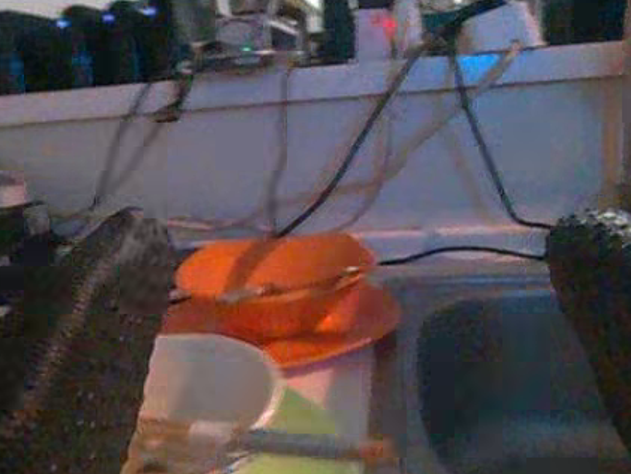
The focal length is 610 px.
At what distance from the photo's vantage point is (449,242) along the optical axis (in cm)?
69.2

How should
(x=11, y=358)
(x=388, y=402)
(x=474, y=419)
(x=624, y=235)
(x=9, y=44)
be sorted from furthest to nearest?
(x=9, y=44) → (x=474, y=419) → (x=388, y=402) → (x=624, y=235) → (x=11, y=358)

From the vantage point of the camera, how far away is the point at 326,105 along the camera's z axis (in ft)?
2.18

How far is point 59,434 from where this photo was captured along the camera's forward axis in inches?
2.56

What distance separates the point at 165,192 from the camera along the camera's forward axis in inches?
28.78

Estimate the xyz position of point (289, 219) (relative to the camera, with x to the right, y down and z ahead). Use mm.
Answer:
(-31, -22, 705)

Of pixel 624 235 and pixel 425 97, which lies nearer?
pixel 624 235

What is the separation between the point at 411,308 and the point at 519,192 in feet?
0.64

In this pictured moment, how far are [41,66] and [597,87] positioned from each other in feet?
2.24

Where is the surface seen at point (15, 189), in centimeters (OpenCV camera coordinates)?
(-35.9, -5.8, 71.3)

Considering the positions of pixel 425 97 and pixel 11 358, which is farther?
pixel 425 97

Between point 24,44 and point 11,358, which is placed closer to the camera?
point 11,358

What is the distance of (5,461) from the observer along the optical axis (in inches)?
2.28

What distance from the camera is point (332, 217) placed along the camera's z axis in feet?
2.33

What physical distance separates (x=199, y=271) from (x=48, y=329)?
0.52 metres

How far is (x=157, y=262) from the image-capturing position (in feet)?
0.31

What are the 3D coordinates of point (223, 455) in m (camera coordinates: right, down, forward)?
(-0.038, 0.089, 0.252)

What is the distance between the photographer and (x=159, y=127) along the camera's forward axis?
71.1cm

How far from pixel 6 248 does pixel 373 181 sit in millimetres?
423

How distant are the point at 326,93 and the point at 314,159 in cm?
7.6

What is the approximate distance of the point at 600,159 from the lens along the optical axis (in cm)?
64.2

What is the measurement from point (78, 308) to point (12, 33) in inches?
32.25

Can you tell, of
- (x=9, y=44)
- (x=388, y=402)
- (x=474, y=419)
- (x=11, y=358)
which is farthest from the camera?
(x=9, y=44)
